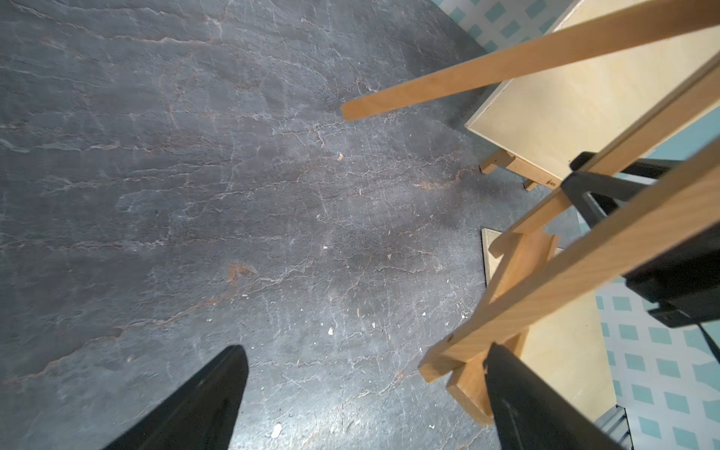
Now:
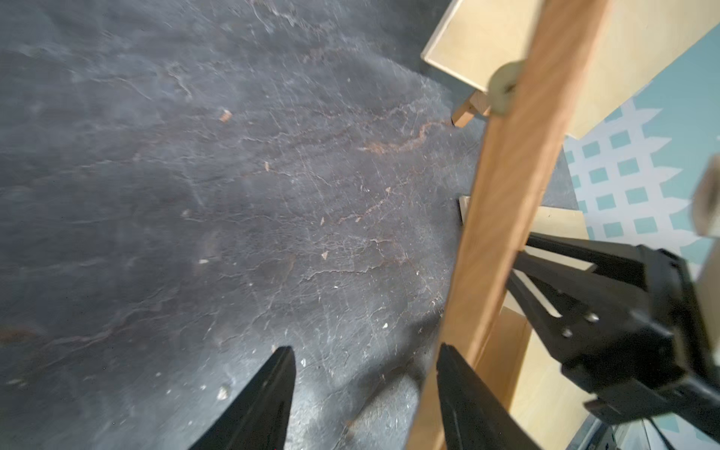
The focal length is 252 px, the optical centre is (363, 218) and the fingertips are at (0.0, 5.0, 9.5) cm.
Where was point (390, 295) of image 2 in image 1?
[428, 293]
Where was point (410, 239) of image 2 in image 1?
[444, 255]
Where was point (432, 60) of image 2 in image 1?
[472, 129]
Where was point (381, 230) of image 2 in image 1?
[425, 245]
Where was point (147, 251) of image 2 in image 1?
[300, 236]
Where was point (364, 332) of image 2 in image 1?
[410, 314]
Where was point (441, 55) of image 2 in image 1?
[479, 127]
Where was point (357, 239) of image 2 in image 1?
[409, 248]
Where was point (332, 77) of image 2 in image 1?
[400, 133]
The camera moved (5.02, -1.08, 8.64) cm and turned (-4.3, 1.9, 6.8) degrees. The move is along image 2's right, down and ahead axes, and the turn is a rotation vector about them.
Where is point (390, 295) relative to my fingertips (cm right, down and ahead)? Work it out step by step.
Same point in image 1: (428, 293)
Lens distortion: small
With the camera's turn undone = (428, 293) rotated by (4.3, -1.9, -6.8) degrees = (425, 265)
Shift in x = 425 - 390 = 35 px
Pixels from centre = 425 - 363 = 62 px
Depth = (focal length * move right - pixels from centre * move ahead) / shift = (252 * 5.02 - 62 * 8.64) / 35 = (1265.04 - 535.68) / 35 = 729.36 / 35 = 20.8 cm
Right of the camera: about 2.2 cm
Down from the camera: about 5.9 cm
Offset = (right, down, depth) - fingertips = (2.2, 5.9, 20.8) - (0.0, 5.0, 9.5) = (2.2, 0.9, 11.3) cm
Between the fingers? no
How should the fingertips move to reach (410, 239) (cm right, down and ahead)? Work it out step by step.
Same point in image 1: (444, 255)
Lens distortion: small
With the camera's turn undone = (444, 255) rotated by (4.3, -1.9, -6.8) degrees = (437, 226)
Shift in x = 437 - 410 = 27 px
Pixels from centre = 437 - 363 = 74 px
Depth = (focal length * move right - pixels from centre * move ahead) / shift = (252 * 5.02 - 74 * 8.64) / 27 = (1265.04 - 639.36) / 27 = 625.68 / 27 = 23.2 cm
Right of the camera: about 4.4 cm
Down from the camera: about 1.8 cm
Offset = (right, down, depth) - fingertips = (4.4, 1.8, 23.2) - (0.0, 5.0, 9.5) = (4.4, -3.2, 13.7) cm
Between the fingers? no
